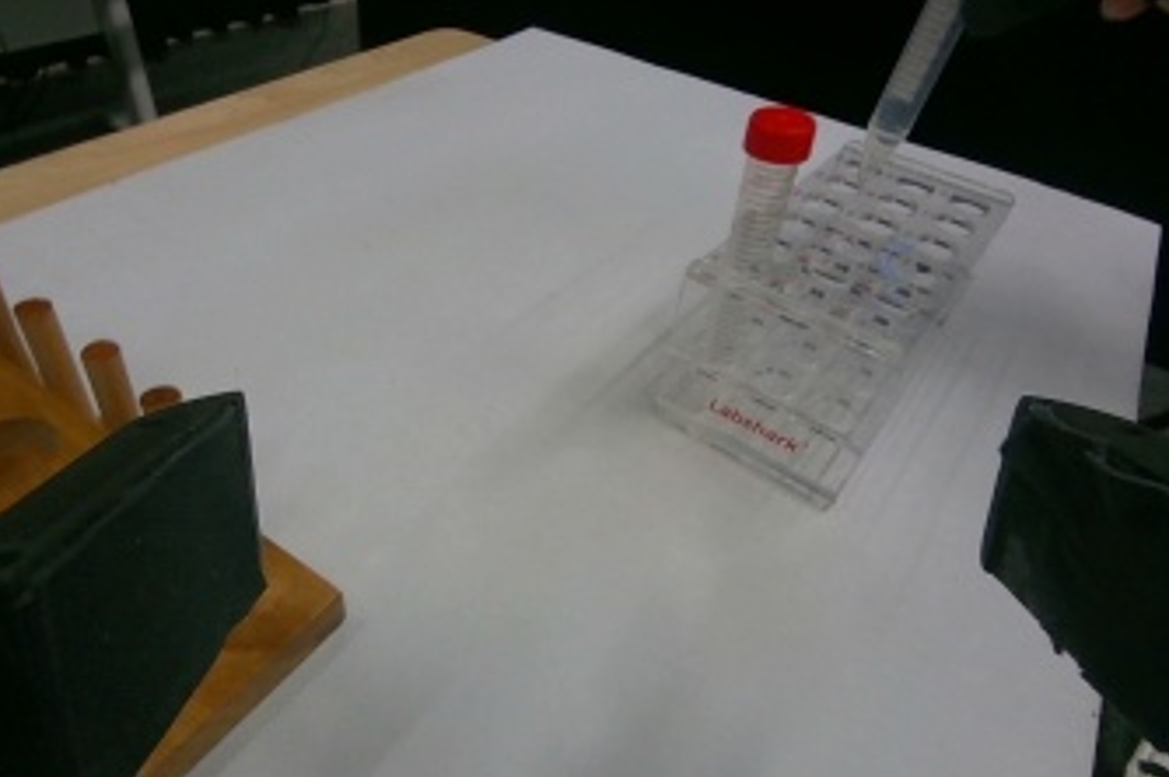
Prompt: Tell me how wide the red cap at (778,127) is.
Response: 2.0 cm or so.

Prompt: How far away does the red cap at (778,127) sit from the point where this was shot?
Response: It's about 23.0 cm away.

